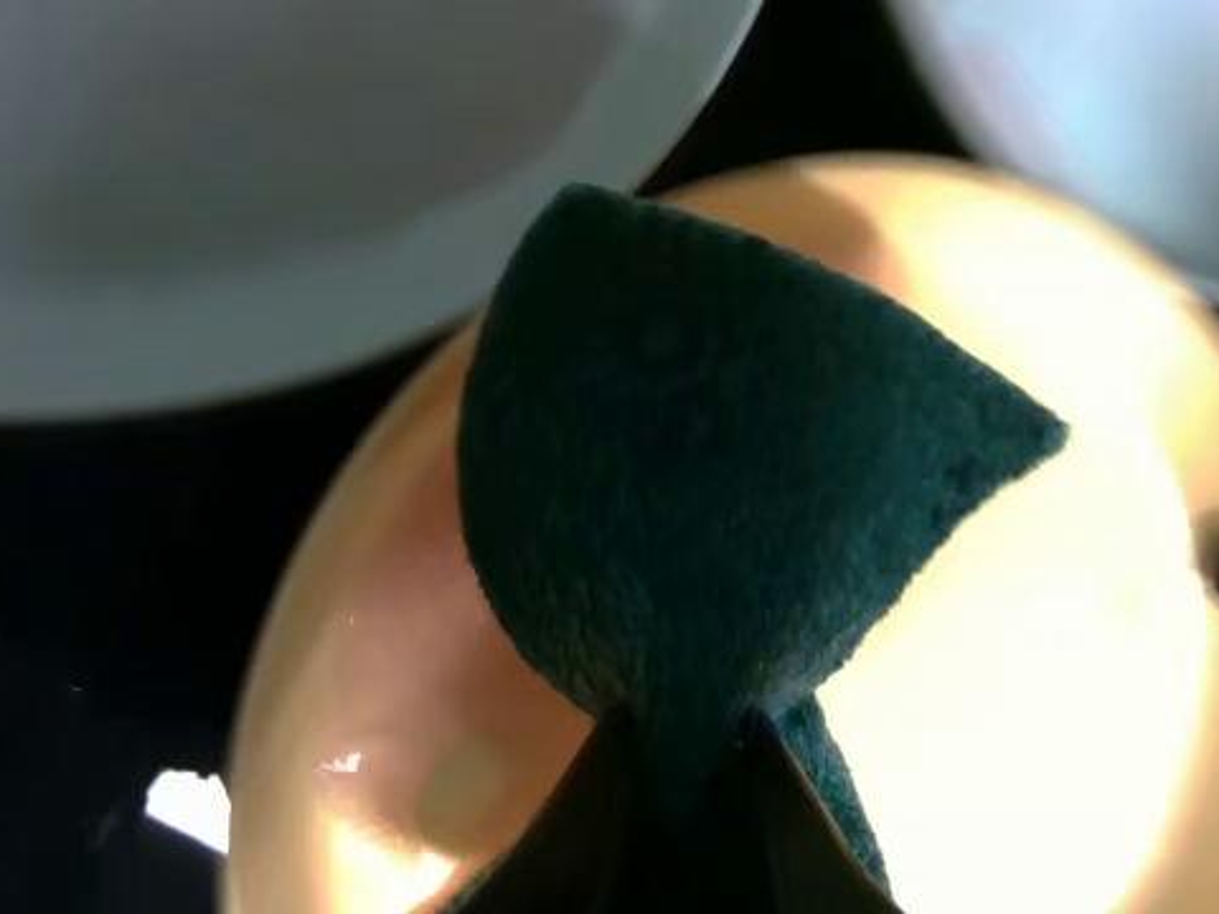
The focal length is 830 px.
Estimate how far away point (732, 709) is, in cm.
8.3
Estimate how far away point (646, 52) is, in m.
0.109
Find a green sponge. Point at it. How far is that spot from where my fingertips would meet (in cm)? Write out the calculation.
Where the fingertips would meet: pixel (675, 750), depth ≈ 9.5 cm
Green sponge: pixel (737, 440), depth ≈ 8.5 cm
Forward = object depth - fingertip depth = 8.5 - 9.5 = -1.0 cm
Right of the fingertips ≈ 0.6 cm
Down from the fingertips ≈ -3.6 cm
Distance = sqrt(forward^2 + right^2 + down^2) = sqrt((-1.0)^2 + 0.6^2 + (-3.6)^2) = 3.8 cm
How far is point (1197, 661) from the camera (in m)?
0.171
